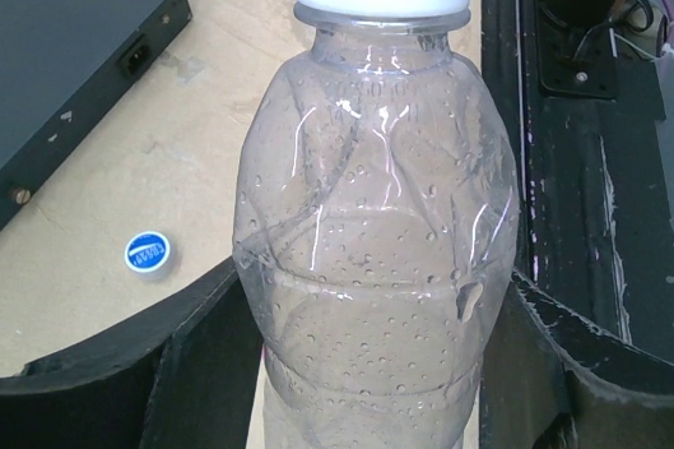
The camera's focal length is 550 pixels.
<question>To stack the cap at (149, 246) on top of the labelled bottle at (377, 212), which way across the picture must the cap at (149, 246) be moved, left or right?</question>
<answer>right</answer>
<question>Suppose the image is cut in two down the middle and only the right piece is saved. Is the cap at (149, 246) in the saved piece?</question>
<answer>no</answer>
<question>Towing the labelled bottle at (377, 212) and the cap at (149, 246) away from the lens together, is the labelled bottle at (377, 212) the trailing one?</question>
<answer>yes</answer>
